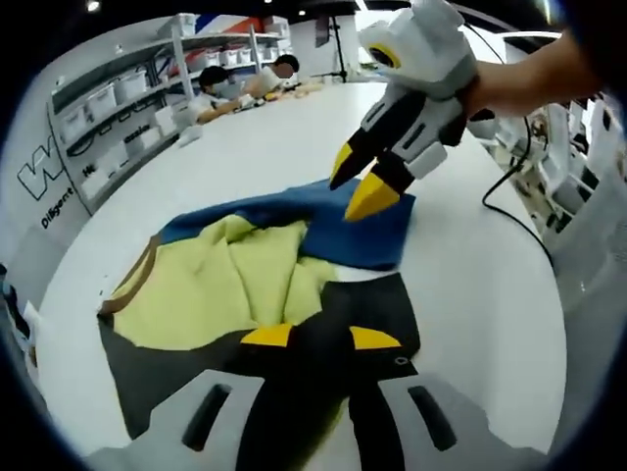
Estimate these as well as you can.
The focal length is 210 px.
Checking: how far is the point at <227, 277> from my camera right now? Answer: about 6.9 inches
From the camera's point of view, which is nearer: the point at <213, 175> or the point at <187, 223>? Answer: the point at <187, 223>
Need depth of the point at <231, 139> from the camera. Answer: about 20.2 inches
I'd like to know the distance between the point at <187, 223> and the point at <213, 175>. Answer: about 6.3 inches
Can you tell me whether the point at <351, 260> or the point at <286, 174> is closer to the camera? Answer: the point at <351, 260>
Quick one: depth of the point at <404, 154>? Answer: about 5.3 inches
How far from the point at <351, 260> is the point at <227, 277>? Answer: about 4.4 inches
